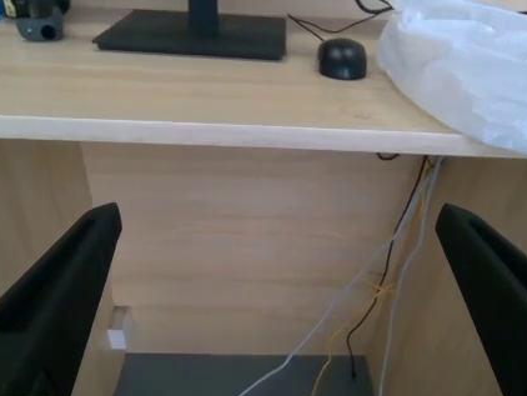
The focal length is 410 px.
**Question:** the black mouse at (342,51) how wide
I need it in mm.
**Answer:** Approximately 49 millimeters.

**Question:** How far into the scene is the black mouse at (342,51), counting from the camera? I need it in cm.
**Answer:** Maybe 41.1 centimeters.

